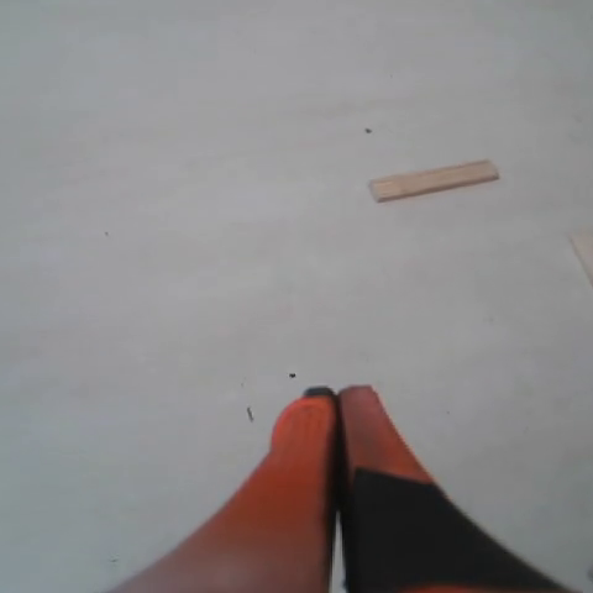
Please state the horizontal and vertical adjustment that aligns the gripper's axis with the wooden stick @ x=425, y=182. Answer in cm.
right by 7.1 / down by 3.4
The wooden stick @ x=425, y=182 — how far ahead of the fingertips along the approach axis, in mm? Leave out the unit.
378
